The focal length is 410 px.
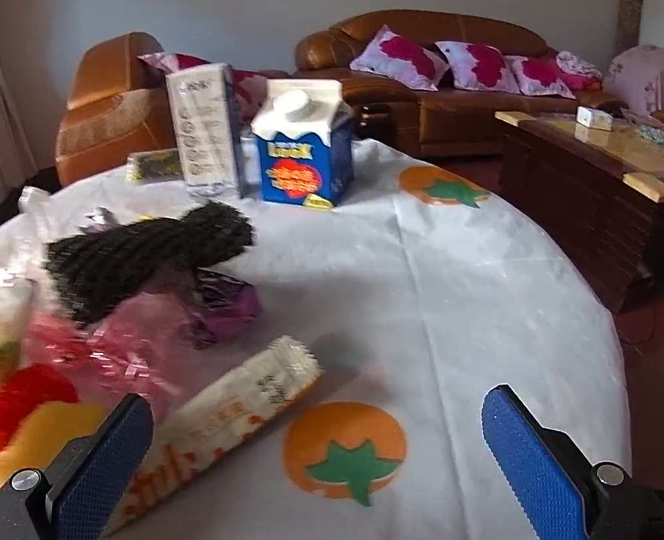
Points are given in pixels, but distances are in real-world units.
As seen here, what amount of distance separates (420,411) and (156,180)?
38.2 cm

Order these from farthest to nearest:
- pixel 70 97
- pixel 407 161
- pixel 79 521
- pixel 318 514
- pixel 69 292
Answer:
pixel 70 97, pixel 407 161, pixel 69 292, pixel 318 514, pixel 79 521

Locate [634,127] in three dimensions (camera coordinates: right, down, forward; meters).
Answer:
(1.463, -0.689, 1.464)

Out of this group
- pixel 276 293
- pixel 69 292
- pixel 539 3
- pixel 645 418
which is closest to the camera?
pixel 69 292

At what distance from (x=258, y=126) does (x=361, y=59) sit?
2074 millimetres

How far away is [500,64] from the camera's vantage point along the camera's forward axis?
2.225 meters

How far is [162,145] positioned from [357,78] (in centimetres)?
109.1

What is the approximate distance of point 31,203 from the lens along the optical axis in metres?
0.195

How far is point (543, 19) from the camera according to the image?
2732mm

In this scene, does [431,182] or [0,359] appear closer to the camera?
[0,359]

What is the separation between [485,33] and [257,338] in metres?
2.991

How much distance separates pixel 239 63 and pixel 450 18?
149.0 centimetres

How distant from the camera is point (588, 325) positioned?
0.211 meters

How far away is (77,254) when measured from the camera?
6.78 inches

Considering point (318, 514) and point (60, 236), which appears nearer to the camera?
point (318, 514)

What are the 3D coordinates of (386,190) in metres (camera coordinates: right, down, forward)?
(0.052, -0.074, 0.376)

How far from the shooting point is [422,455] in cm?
15.7

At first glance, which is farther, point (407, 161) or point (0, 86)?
point (0, 86)

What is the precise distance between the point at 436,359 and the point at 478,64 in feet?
8.280

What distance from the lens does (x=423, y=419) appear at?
0.570ft

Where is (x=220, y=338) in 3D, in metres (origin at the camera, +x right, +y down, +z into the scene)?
(-0.062, 0.038, 0.220)

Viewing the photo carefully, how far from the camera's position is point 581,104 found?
217.8 centimetres

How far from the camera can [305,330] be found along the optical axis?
9.05 inches
